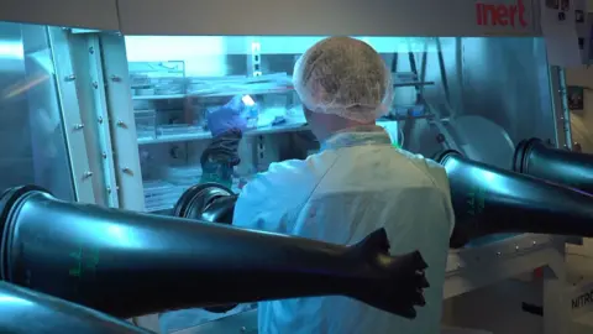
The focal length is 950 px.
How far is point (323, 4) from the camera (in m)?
2.82
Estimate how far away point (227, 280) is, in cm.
190.5
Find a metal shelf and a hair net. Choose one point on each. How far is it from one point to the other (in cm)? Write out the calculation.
Metal shelf: at (209, 136), depth ~ 327.3 cm
Hair net: at (344, 79), depth ~ 252.4 cm
Difference in the image plane ~ 44.5 cm
Depth difference = 327.3 - 252.4 = 74.9 cm
Straight-line distance = sqrt(difference in the image plane**2 + depth difference**2) = sqrt(44.5**2 + 74.9**2) = 87.1 cm
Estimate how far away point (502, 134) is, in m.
3.81
